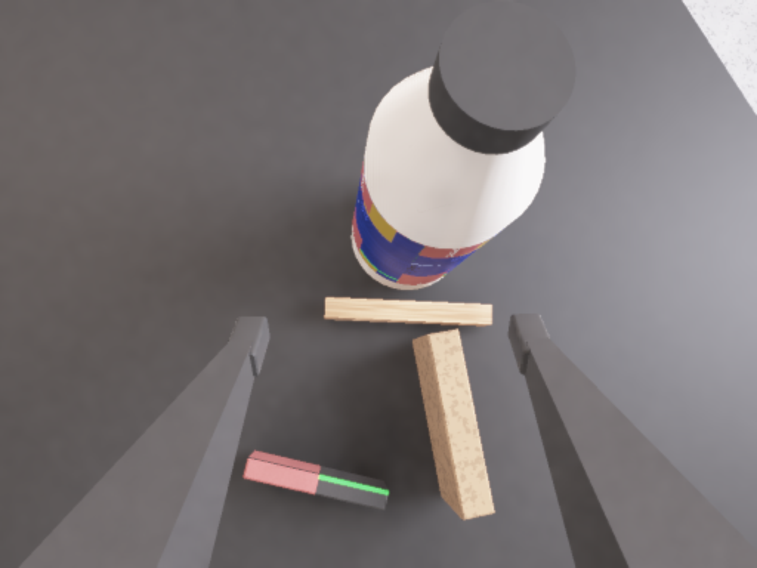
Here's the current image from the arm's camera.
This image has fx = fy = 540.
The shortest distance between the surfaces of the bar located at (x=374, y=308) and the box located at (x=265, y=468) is 2.5 in.
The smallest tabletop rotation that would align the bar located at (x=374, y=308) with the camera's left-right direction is 2°.
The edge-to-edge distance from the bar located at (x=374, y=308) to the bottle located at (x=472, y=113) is 0.3 in.
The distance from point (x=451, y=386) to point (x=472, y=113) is 4.9 in.
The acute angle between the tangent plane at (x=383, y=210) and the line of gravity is 1°.
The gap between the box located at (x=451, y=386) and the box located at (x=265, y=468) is 1.0 in.
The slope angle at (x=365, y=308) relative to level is 0°.
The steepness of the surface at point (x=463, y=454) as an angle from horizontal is 0°.
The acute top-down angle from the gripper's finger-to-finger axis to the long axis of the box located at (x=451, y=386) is 80°.
